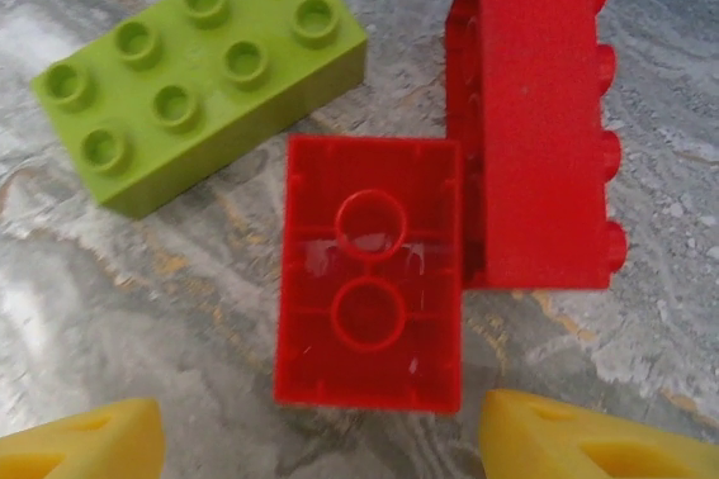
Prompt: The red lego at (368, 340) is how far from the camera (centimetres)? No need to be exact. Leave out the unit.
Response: 9

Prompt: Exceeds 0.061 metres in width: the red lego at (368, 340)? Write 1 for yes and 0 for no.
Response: 0

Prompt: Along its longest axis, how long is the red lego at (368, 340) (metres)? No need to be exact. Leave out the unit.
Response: 0.05

